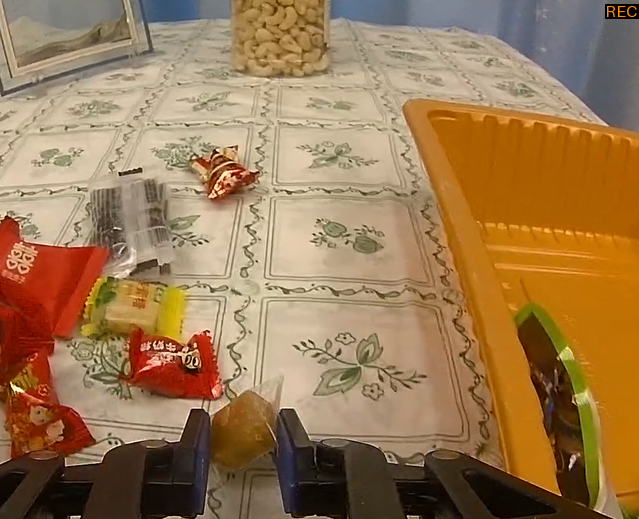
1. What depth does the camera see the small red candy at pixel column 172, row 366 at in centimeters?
roughly 18.0 cm
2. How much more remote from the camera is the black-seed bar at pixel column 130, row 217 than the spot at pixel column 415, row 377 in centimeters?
roughly 4.0 cm
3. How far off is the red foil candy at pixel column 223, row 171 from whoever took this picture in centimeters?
roughly 29.1 cm
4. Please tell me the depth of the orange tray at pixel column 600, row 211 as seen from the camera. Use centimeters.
roughly 28.4 cm
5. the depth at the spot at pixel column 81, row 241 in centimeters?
roughly 25.5 cm
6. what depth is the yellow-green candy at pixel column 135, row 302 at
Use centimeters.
roughly 20.3 cm
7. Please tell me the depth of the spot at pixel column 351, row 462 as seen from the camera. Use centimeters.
roughly 8.8 cm
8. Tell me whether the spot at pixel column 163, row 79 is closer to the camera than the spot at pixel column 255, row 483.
no
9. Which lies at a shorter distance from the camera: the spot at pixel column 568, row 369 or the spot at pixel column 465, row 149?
the spot at pixel column 568, row 369
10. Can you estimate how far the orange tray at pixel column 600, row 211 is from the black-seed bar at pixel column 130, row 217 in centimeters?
roughly 27.6 cm
